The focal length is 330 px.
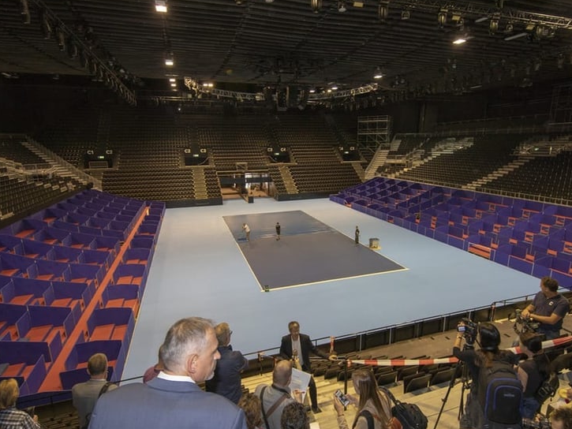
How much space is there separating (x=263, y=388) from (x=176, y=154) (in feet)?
82.6

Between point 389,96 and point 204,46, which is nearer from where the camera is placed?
point 204,46

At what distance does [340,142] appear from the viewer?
31112 mm

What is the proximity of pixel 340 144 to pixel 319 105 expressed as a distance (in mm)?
4111

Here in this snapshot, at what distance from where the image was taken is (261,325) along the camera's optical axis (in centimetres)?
770

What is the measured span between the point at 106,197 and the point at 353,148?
2042cm

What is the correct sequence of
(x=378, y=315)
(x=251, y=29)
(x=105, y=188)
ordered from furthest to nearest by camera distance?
1. (x=105, y=188)
2. (x=251, y=29)
3. (x=378, y=315)

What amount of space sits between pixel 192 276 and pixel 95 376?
7.25m

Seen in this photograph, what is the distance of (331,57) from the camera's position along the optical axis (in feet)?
43.8

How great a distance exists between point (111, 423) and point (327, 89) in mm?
22993

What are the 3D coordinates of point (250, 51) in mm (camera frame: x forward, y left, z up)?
(12289, 1362, 6004)

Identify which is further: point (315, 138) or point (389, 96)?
point (315, 138)

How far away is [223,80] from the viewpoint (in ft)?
59.4

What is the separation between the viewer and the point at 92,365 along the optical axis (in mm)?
3203

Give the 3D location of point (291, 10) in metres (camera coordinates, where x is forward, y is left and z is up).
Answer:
(8.80, -0.10, 5.31)

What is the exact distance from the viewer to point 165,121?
91.2 ft

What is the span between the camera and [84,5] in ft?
26.1

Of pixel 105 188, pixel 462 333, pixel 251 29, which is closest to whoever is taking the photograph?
pixel 462 333

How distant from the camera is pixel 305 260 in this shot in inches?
477

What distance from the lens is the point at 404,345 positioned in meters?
6.60

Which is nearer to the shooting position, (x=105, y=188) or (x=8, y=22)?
(x=8, y=22)

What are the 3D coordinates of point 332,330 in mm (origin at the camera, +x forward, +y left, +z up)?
(7556, -1029, -2641)

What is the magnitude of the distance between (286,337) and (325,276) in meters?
6.16
